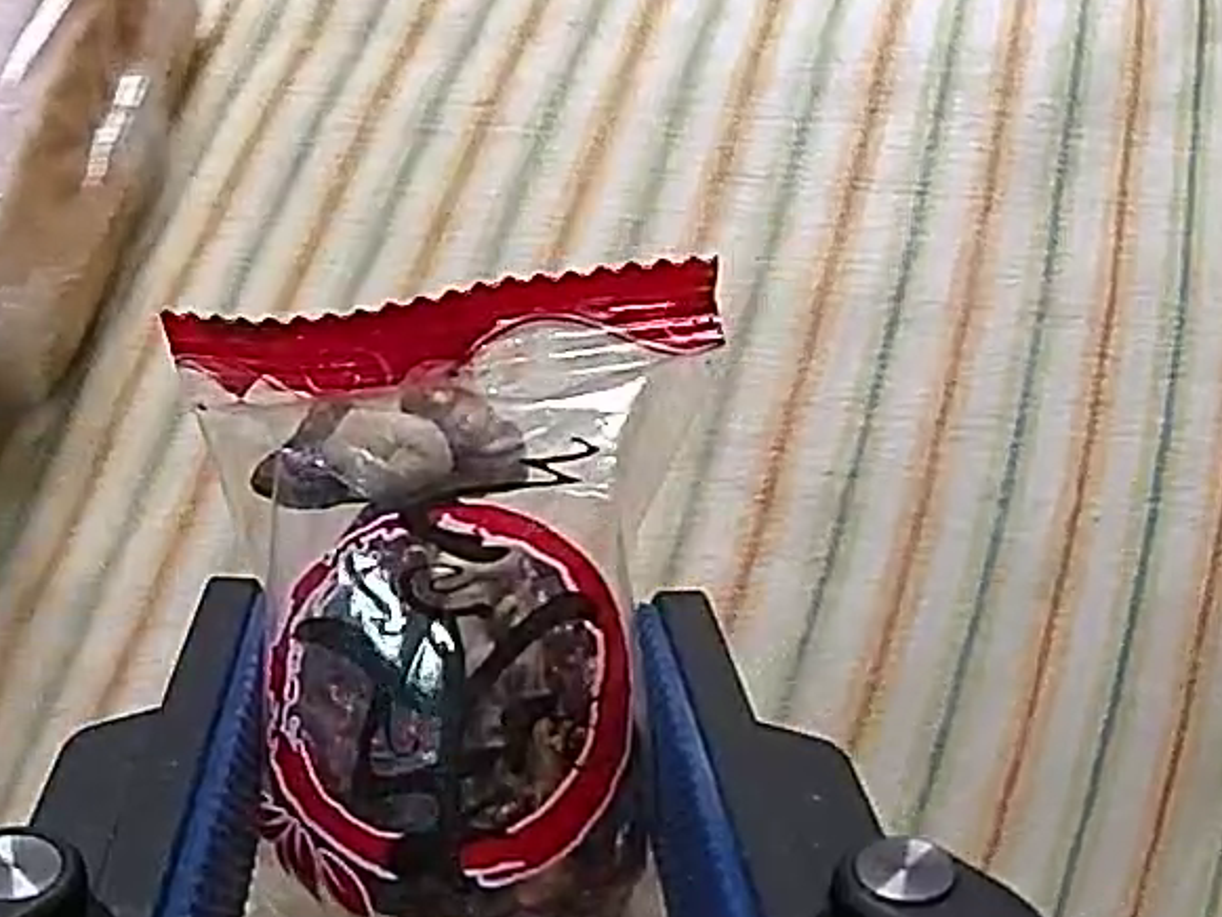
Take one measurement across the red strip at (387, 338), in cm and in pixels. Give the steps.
True size ≈ 5.4 cm
Edge pixels: (179, 361), (714, 304)
Apparent size = √((714 - 179)² + (361 - 304)²) = 538 px
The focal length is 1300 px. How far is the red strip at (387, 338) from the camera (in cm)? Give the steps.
Depth = focal length · true size / apparent size = 1300 · 5.4 / 538 = 13.0 cm
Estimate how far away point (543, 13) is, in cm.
20.8
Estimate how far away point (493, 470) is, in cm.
11.3
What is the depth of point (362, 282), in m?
0.189
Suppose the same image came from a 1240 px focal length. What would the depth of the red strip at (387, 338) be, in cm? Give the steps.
Depth = focal length · true size / apparent size = 1240 · 5.4 / 538 = 12.4 cm
